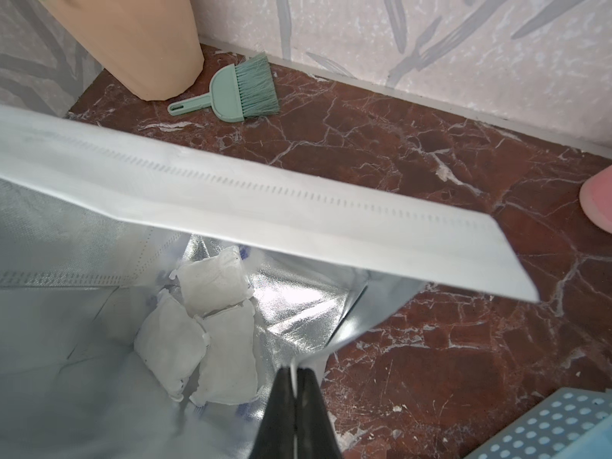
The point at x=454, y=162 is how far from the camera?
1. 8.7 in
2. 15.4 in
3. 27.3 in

2

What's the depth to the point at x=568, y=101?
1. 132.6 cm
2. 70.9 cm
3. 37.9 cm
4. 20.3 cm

3

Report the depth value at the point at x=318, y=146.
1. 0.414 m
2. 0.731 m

1

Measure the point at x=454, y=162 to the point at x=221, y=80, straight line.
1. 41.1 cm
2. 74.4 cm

1

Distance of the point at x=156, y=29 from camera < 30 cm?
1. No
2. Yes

1

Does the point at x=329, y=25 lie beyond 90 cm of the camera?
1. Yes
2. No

2

